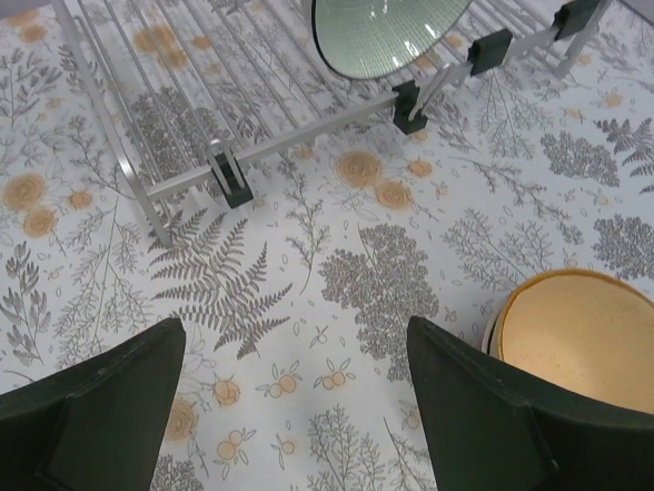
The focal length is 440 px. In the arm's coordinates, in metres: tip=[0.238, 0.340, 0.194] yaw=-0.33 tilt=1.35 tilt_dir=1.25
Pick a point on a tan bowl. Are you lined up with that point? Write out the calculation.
Tan bowl: pixel (576, 327)
Going straight down, the gripper lands at: (304, 415)
Error right in the image ≈ 0.163 m
Error up in the image ≈ 0.038 m
Image right, in the arm's axes = (cos(yaw), sin(yaw)) = (cos(-0.33), sin(-0.33)) = (0.946, -0.324)
Image up, in the arm's axes = (-sin(yaw), cos(yaw)) = (0.324, 0.946)
Move = error right × image right + error up × image up = 0.163 × (0.946, -0.324) + 0.038 × (0.324, 0.946) = (0.167, -0.017) m
New position = tip + move = (0.238, 0.340) + (0.167, -0.017) = (0.405, 0.323) m
Distance to move = √(0.167² + (-0.017)²) = 0.168 m
Lined up (within 0.02 m)? 0.168 ≥ 0.02, so no
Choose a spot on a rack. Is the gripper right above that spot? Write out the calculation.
Rack: pixel (180, 136)
Going straight down, the gripper lands at: (304, 415)
Error right in the image ≈ -0.117 m
Error up in the image ≈ 0.252 m
Image right, in the arm's axes = (cos(yaw), sin(yaw)) = (cos(-0.33), sin(-0.33)) = (0.946, -0.324)
Image up, in the arm's axes = (-sin(yaw), cos(yaw)) = (0.324, 0.946)
Move = error right × image right + error up × image up = -0.117 × (0.946, -0.324) + 0.252 × (0.324, 0.946) = (-0.029, 0.276) m
New position = tip + move = (0.238, 0.340) + (-0.029, 0.276) = (0.209, 0.616) m
Distance to move = √((-0.029)² + 0.276²) = 0.278 m
Lined up (within 0.02 m)? 0.278 ≥ 0.02, so no
